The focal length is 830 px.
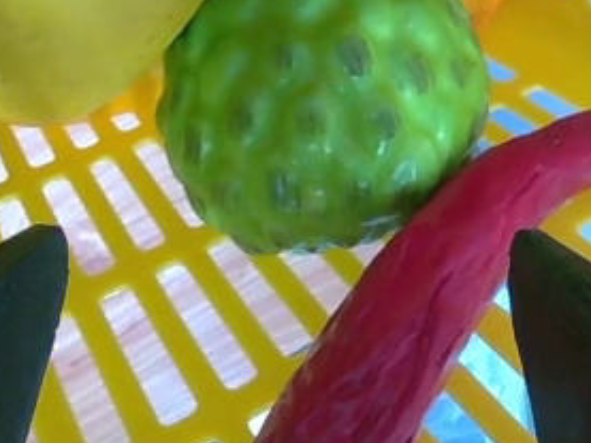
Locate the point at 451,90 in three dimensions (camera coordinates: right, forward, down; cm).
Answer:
(3.3, 17.4, -2.8)

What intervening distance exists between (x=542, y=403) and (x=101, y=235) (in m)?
0.131

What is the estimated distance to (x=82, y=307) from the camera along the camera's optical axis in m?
0.206

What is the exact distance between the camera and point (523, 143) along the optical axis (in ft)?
0.610

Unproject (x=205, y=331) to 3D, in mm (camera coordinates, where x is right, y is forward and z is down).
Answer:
(-21, 198, 25)

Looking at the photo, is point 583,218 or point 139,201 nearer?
point 583,218

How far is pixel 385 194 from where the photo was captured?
172mm

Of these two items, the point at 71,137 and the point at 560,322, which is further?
the point at 71,137

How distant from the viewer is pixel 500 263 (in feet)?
0.564

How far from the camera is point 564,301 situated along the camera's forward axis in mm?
118

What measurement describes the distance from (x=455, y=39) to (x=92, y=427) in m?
0.114

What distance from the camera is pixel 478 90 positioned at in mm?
183

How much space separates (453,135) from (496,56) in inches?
3.85

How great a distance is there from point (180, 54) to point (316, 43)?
35 millimetres

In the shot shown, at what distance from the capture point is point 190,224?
0.223 meters

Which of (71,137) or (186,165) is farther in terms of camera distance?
(71,137)

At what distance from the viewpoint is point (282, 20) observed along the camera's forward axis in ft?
0.543

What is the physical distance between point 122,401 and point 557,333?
10.2 centimetres

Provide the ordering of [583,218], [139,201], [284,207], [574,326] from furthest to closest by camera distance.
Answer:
[139,201] → [583,218] → [284,207] → [574,326]

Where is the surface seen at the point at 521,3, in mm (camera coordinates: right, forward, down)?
(74, 263, -71)

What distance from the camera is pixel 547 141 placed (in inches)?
7.38

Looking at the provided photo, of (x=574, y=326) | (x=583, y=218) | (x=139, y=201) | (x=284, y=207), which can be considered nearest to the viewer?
(x=574, y=326)

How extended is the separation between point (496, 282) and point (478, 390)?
2.4cm
